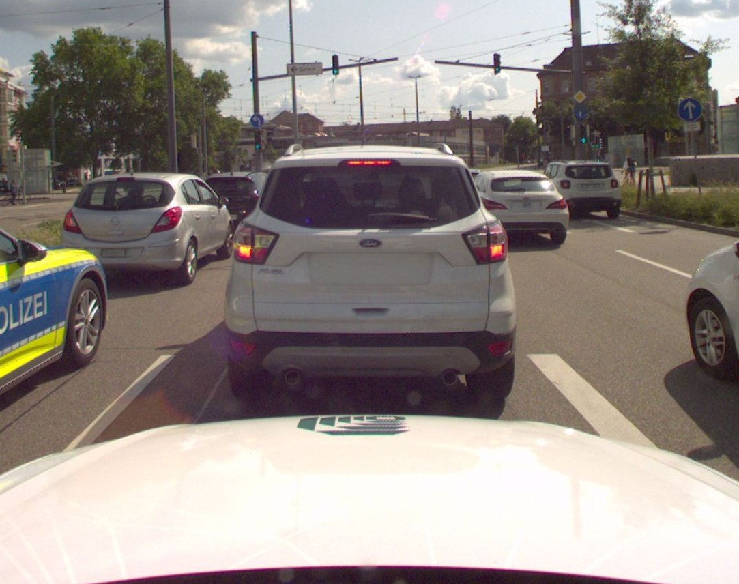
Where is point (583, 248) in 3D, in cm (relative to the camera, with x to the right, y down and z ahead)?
(378, -81, 1207)

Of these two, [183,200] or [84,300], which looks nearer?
[84,300]

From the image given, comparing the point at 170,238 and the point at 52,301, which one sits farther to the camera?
the point at 170,238

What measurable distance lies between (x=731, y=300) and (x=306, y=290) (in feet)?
9.57

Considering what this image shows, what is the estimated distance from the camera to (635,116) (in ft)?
65.2

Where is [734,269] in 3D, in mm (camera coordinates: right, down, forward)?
(2461, -181, 4649)

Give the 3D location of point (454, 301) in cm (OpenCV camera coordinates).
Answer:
(46, 3, 377)

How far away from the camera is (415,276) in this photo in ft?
12.2

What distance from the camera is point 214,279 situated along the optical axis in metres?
9.00

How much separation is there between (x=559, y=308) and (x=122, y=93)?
7680cm

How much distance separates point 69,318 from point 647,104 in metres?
18.1

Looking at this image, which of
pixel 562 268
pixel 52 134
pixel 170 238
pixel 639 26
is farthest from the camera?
pixel 52 134

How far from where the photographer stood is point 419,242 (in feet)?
12.3

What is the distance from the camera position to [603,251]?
11.7m

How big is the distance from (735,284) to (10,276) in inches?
186

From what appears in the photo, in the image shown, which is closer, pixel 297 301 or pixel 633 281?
pixel 297 301

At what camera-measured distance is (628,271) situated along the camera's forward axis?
9666 mm

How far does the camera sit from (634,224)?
16745mm

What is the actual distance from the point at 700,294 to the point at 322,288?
3110 millimetres

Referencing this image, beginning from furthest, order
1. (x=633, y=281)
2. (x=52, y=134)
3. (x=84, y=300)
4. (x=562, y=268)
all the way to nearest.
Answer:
(x=52, y=134) > (x=562, y=268) > (x=633, y=281) > (x=84, y=300)

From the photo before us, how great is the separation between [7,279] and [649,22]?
2018cm

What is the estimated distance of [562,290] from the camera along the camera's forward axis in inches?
325

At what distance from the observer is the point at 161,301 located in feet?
25.4
